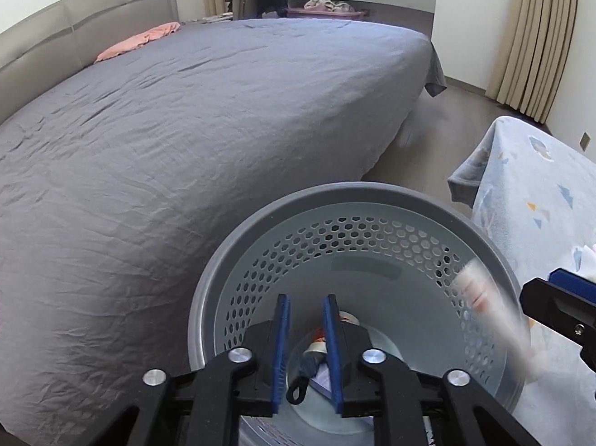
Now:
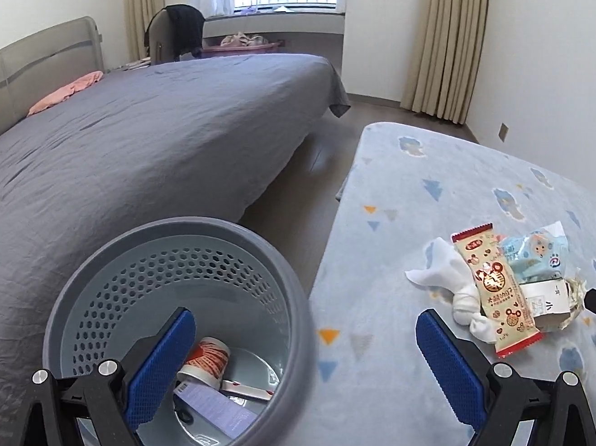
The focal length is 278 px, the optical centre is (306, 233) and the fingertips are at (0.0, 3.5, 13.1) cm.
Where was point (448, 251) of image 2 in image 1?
out of view
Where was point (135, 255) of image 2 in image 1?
[308, 219]
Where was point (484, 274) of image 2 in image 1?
out of view
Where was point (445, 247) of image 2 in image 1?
[593, 255]
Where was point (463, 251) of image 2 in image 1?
out of view
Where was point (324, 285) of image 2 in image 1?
[518, 273]
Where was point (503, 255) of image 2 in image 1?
out of view
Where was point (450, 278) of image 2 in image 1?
out of view
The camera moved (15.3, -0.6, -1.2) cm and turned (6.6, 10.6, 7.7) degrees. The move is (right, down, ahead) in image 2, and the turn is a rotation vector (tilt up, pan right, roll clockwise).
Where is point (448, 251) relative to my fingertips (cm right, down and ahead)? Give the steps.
In image 1: out of view, so can't triangulate
Depth by eye ≈ 24.5 cm
Right of the camera ≈ 13.7 cm
Down from the camera ≈ 1.8 cm
Offset = (right, down, depth) − fingertips = (13.7, 1.8, 24.5) − (0.0, 3.5, 13.1) = (13.7, -1.7, 11.4) cm
Between the fingers? no
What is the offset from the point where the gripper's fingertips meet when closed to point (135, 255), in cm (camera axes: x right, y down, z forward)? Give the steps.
In image 1: (308, 219)
Lens distortion: too large to triangulate
Depth by eye ≈ 28.3 cm
Right of the camera ≈ -20.2 cm
Down from the camera ≈ 2.7 cm
Offset = (right, down, depth) − fingertips = (-20.2, 2.7, 28.3) − (0.0, 3.5, 13.1) = (-20.2, -0.8, 15.2) cm
Between the fingers? no
